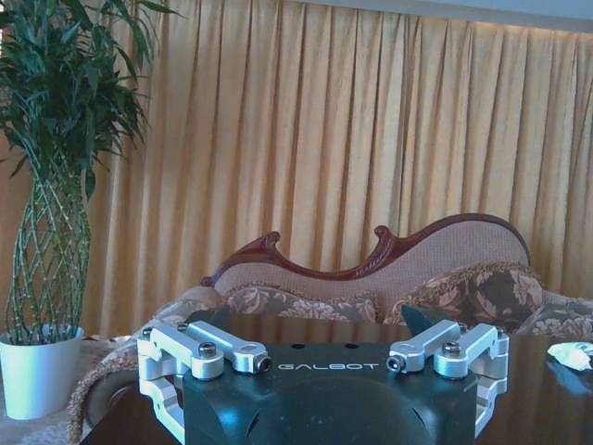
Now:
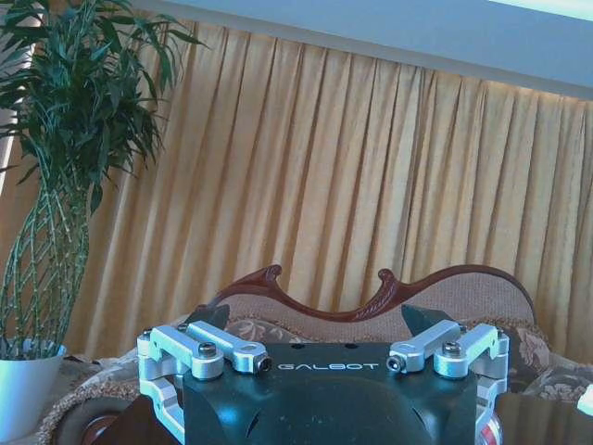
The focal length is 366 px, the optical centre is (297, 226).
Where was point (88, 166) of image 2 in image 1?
[77, 152]
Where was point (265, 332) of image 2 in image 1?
[269, 297]
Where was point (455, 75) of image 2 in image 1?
[440, 19]
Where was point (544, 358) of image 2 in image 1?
[537, 296]
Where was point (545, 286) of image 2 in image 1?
[540, 226]
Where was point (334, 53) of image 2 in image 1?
[314, 7]
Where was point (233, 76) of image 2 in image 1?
[211, 43]
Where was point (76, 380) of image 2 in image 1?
[97, 358]
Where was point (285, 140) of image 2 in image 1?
[272, 105]
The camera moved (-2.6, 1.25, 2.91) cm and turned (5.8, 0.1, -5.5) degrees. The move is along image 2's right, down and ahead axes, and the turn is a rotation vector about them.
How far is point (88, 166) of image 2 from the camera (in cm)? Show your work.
In image 1: (77, 152)
Lens distortion: small
Without the rotation = (77, 152) rotated by (-5.8, -0.1, 5.5) degrees = (86, 170)
Disparity in y = 170 - 166 = 4 px, too small to triangulate
Depth by eye: about 165.6 cm
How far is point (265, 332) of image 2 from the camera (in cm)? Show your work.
In image 1: (269, 297)
Lens distortion: small
Without the rotation = (269, 297) rotated by (-5.8, -0.1, 5.5) degrees = (259, 333)
Disparity in x = 259 - 265 = -6 px, too small to triangulate
Depth by eye: about 152.3 cm
